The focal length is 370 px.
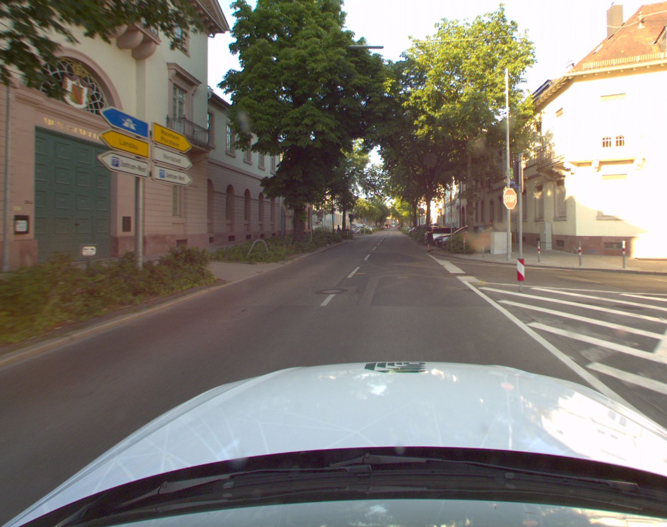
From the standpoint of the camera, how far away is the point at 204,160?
22.4 meters

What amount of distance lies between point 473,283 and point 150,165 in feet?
28.2

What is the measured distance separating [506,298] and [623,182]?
1247 centimetres

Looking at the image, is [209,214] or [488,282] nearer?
[488,282]

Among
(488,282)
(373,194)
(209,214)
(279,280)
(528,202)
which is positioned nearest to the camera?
(488,282)

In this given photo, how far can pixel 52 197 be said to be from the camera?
46.5 ft

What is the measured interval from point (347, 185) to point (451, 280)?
24777 millimetres

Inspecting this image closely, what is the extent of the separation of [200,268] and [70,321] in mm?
4396

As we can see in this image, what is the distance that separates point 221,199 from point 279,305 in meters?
20.0

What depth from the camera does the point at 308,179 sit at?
2129cm

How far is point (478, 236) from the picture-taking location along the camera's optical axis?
19.5m

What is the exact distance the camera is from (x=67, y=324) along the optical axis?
6713mm

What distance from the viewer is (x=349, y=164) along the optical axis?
34847 mm

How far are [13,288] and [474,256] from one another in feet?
53.3

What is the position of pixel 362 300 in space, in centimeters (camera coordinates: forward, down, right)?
(778, 73, 66)

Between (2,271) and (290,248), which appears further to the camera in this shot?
(290,248)

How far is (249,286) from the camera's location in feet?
35.1

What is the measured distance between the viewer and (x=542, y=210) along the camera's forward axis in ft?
65.3

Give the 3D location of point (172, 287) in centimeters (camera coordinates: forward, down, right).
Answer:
(957, 50, -369)

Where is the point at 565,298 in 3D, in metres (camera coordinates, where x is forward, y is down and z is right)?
(7.23, 0.75, 4.85)

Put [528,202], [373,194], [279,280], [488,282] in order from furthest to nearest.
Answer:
1. [373,194]
2. [528,202]
3. [279,280]
4. [488,282]

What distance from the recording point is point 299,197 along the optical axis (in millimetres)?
22167

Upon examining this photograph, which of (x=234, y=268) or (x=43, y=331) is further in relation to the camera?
(x=234, y=268)
